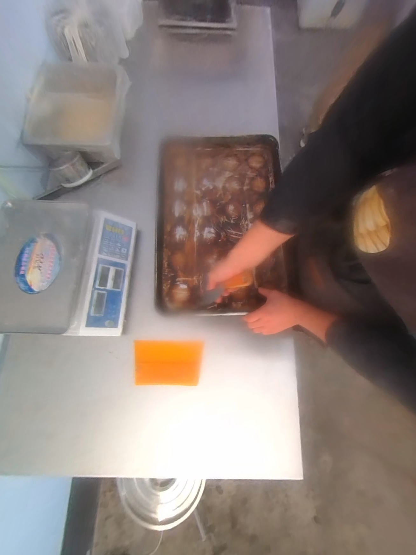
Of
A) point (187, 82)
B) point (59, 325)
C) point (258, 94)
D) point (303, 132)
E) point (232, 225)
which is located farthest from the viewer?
point (303, 132)

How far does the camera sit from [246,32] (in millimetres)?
888

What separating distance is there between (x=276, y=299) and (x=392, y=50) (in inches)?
17.11

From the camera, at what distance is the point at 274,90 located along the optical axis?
3.874 feet

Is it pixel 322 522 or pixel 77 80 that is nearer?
pixel 77 80

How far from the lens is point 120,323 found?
1.726 feet

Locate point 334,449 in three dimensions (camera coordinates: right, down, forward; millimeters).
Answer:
(832, 1131, 1284)

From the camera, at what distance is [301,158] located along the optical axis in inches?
12.89

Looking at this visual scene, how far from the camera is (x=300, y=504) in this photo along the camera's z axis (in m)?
1.14

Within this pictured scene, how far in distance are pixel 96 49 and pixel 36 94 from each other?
0.30 m

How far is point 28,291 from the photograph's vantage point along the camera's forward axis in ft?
1.52

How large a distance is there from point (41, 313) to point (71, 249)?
0.534 feet

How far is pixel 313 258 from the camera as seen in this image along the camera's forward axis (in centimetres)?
41.6

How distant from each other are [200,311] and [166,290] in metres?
0.12

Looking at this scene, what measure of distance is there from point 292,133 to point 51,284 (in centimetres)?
222.9

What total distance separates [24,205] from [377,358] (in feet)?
2.69

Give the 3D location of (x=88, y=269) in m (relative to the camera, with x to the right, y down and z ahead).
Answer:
(-0.313, -0.022, 0.511)

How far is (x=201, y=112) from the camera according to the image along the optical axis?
3.914ft

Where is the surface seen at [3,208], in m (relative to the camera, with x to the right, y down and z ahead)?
(-0.544, -0.183, 0.519)

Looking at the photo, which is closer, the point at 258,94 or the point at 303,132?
the point at 258,94

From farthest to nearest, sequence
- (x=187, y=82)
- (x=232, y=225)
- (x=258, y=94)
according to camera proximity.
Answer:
(x=258, y=94), (x=187, y=82), (x=232, y=225)

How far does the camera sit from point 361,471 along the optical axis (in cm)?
124.3

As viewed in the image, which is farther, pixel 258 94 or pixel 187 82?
pixel 258 94
